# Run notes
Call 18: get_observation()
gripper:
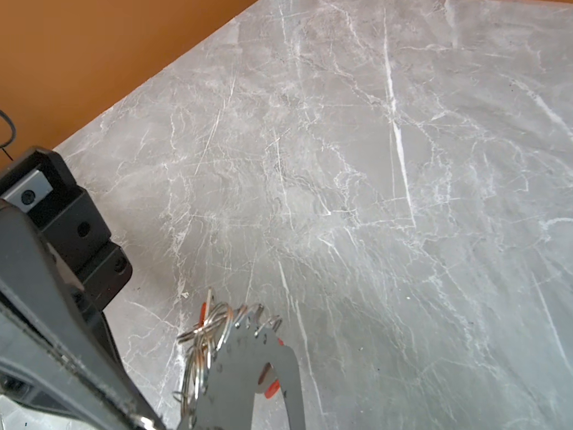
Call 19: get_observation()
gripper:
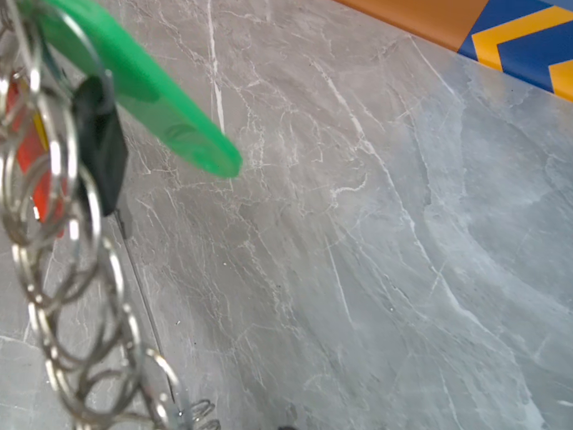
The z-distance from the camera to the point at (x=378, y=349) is 25.7 centimeters.
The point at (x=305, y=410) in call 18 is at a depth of 26.6 centimeters.
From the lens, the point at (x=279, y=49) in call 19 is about 43.5 centimeters away.
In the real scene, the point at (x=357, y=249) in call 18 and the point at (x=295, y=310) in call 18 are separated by 7.4 centimeters, point to point.
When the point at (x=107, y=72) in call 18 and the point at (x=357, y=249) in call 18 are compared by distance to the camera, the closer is the point at (x=357, y=249) in call 18.
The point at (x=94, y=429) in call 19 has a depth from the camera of 8.1 centimeters.
